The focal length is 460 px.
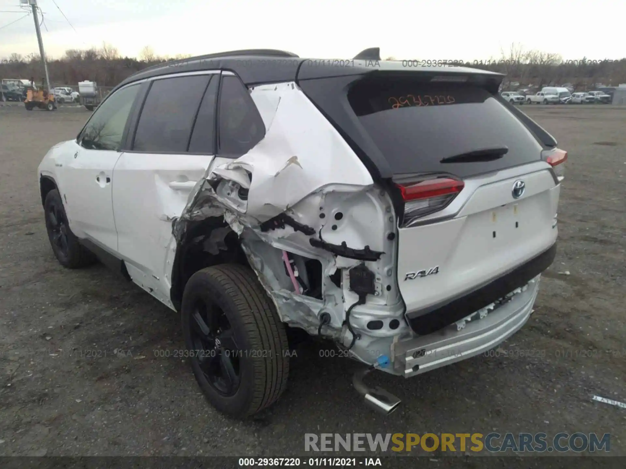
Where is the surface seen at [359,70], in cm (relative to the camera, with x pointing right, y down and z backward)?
(21, -76, -214)

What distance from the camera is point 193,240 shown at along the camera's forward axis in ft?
9.10

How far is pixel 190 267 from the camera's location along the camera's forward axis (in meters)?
2.96

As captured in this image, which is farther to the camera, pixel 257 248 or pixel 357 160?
pixel 257 248

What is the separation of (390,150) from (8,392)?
276 cm

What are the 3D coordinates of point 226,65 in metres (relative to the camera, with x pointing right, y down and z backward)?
(-0.50, -0.98, -2.69)

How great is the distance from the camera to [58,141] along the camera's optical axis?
16.2 meters

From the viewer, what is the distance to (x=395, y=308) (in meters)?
2.02

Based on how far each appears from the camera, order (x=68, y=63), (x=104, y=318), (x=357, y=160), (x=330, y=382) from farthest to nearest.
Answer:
1. (x=68, y=63)
2. (x=104, y=318)
3. (x=330, y=382)
4. (x=357, y=160)

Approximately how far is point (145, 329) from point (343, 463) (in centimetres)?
199

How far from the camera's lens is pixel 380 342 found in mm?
2066

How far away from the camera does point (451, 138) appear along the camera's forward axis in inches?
89.9

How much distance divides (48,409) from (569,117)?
29659mm

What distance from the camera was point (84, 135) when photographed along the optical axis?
166 inches

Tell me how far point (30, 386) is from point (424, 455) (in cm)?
245

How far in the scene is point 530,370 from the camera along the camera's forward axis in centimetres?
306

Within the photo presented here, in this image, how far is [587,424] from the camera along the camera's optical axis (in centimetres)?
257

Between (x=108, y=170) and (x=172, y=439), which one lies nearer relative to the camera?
(x=172, y=439)

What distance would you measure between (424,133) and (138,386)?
7.60ft

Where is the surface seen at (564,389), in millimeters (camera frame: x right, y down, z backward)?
(1561, 962, -2869)

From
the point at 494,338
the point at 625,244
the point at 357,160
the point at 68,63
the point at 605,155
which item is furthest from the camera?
the point at 68,63

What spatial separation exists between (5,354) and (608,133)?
64.8 ft

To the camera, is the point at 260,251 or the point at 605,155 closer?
the point at 260,251
